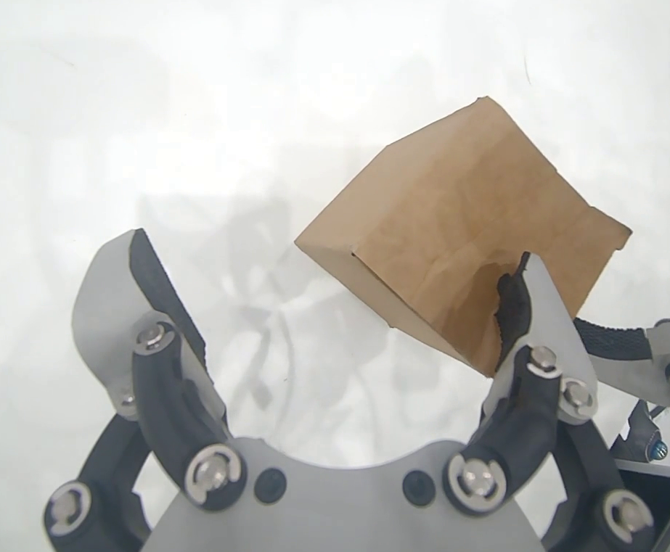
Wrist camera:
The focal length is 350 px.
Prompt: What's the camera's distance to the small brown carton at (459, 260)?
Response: 4.6 in.

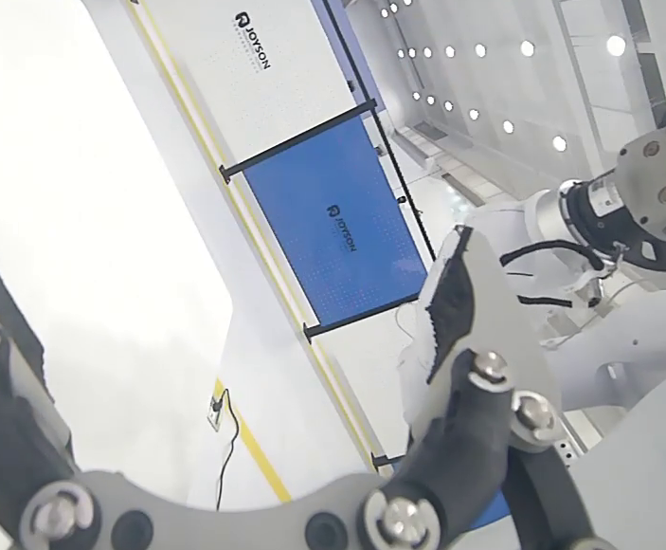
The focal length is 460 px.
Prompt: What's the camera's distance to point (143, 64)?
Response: 97.8 in.

